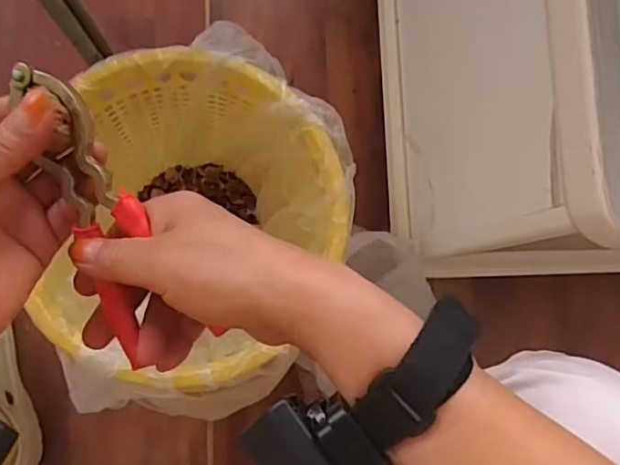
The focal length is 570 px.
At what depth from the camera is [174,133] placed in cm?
60.3

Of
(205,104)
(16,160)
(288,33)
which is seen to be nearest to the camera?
(16,160)

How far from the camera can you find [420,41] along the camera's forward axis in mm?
671

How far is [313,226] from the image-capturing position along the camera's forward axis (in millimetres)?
500

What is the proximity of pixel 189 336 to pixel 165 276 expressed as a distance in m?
0.07

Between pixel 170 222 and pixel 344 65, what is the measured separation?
587mm

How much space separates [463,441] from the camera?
22.3 centimetres

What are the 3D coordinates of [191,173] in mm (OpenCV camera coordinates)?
(-146, -73, 694)

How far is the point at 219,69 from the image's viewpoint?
488 mm

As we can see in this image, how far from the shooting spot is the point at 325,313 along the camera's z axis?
0.788 feet

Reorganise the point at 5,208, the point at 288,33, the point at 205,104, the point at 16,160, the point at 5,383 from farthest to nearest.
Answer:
the point at 288,33 → the point at 5,383 → the point at 205,104 → the point at 5,208 → the point at 16,160

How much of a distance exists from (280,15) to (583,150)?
56.3 cm

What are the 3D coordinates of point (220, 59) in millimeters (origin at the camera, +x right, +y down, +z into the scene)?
(-77, -148, 484)

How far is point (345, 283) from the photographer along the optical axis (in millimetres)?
245

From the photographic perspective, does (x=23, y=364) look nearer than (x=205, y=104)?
No

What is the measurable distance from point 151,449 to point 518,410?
559 millimetres

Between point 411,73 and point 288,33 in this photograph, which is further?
point 288,33

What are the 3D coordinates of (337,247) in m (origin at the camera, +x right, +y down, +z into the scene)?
(0.023, 0.013, 0.482)

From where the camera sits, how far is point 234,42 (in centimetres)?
49.9

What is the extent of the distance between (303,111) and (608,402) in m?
0.32

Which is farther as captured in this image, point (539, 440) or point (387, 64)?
point (387, 64)

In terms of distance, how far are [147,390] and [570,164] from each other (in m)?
0.34

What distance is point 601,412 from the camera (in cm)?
28.3
